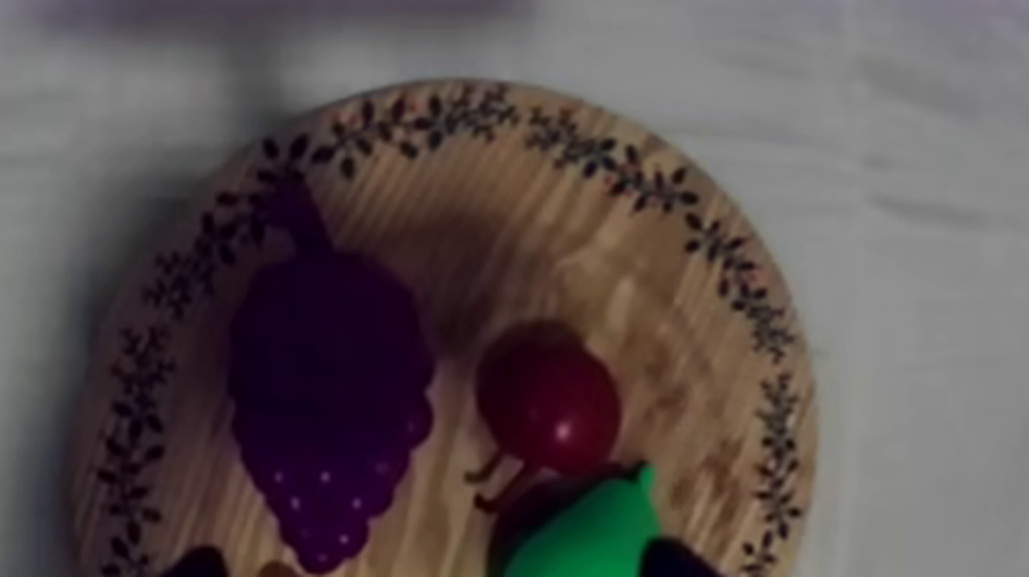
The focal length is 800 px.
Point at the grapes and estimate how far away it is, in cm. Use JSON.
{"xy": [327, 401], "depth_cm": 23.0}
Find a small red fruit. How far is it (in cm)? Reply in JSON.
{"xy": [551, 397], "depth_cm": 25.9}
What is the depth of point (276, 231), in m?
0.257
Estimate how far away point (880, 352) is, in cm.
34.9
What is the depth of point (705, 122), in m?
0.304
